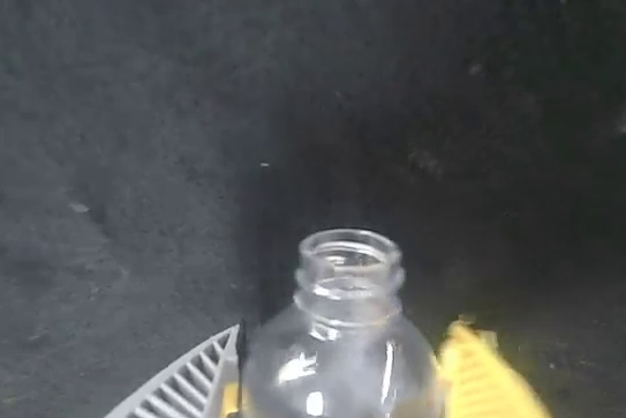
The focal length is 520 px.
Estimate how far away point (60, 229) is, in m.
0.136
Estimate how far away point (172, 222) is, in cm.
13.1
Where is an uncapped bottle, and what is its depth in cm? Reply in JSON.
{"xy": [345, 359], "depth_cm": 10.9}
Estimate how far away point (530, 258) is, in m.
0.122
